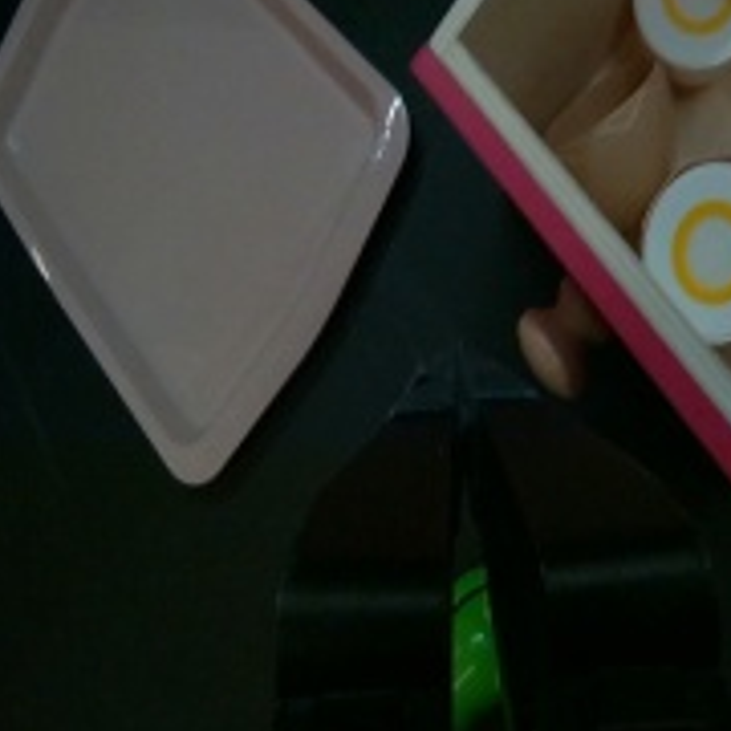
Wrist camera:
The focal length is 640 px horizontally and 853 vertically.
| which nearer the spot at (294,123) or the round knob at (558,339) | the round knob at (558,339) |
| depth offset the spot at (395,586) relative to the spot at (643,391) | -12.1 cm |
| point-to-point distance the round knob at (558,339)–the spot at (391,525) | 9.6 cm |
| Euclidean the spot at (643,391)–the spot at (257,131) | 17.0 cm |
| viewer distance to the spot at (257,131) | 26.6 cm |
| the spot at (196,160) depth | 27.7 cm |
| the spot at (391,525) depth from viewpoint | 8.2 cm |
